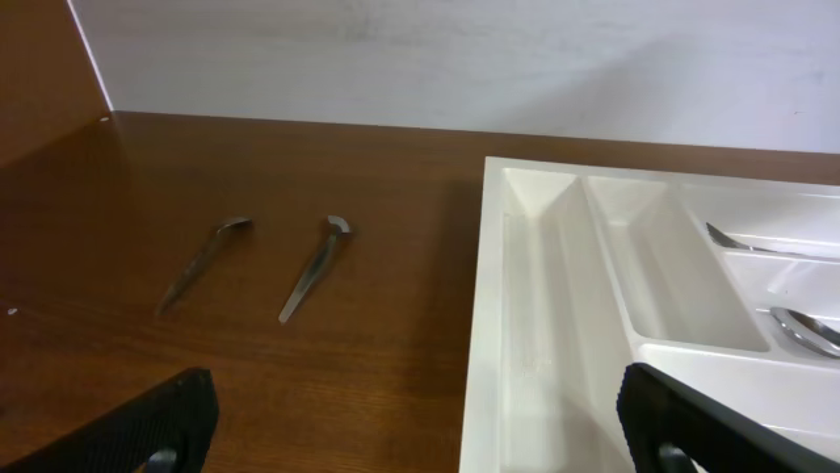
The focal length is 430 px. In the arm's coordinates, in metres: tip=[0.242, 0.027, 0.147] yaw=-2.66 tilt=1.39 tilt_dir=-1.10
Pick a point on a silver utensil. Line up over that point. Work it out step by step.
Silver utensil: at (238, 222)
Spot straight below the gripper: below the image
Gap right in the image ≈ -0.176 m
Gap up in the image ≈ 0.289 m
Image right, in the arm's axes = (cos(yaw), sin(yaw)) = (cos(-2.66), sin(-2.66)) = (-0.886, -0.463)
Image up, in the arm's axes = (-sin(yaw), cos(yaw)) = (0.463, -0.886)
Move = gap right × image right + gap up × image up = -0.176 × (-0.886, -0.463) + 0.289 × (0.463, -0.886) = (0.290, -0.175) m
Goal = tip + move = (0.242, 0.027) + (0.290, -0.175) = (0.532, -0.148) m
Distance to move = √(0.290² + (-0.175)²) = 0.339 m
Already lined up (within 0.02 m)? 0.339 ≥ 0.02, so no
